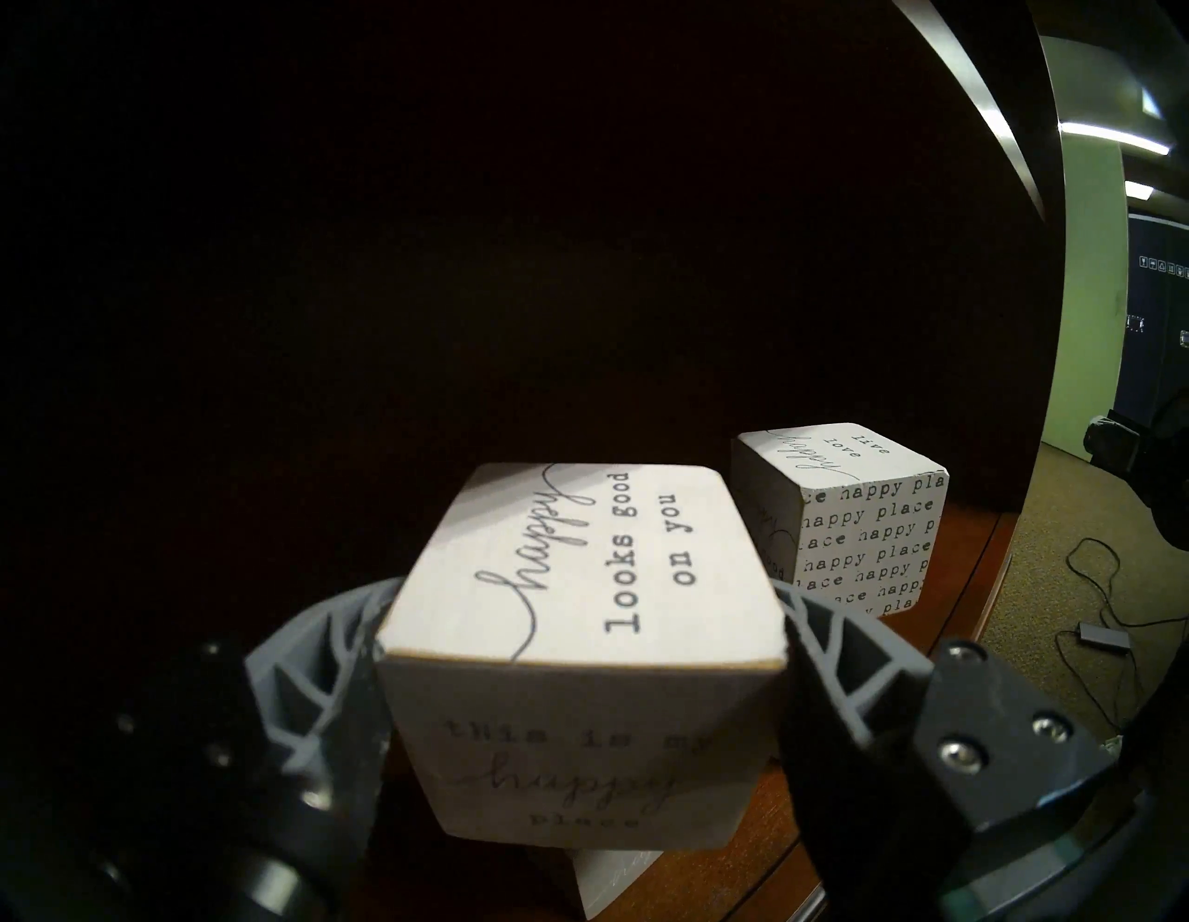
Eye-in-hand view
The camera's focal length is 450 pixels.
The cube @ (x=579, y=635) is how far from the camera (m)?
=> 0.084m, roughly.
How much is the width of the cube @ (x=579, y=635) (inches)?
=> That'd be about 2.9in.
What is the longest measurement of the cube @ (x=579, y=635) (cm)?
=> My estimate is 10.7cm.
